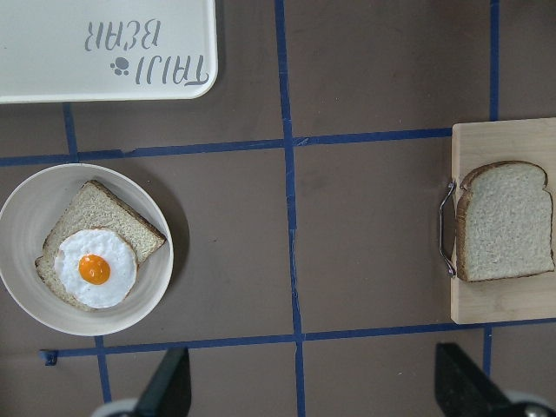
How should the TCP move vertically in its camera image, up or down, to point straight at the bread near <505, 204>?
up
Lateral shift needed to align the end effector with the bread near <505, 204>, in metres?
right by 0.239
Is the gripper going to be short of the bread near <505, 204> even after moving 0.52 m in the direction it points? (Y/N)
N.
